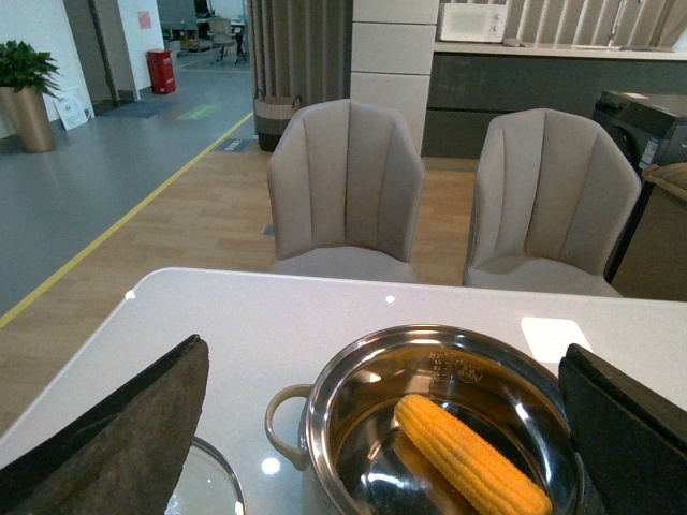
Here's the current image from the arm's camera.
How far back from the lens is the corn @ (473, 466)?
0.376m
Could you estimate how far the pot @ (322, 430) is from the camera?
0.355m
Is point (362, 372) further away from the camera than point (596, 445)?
yep
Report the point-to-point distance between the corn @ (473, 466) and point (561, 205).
1.146m
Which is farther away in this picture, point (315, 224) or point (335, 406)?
point (315, 224)
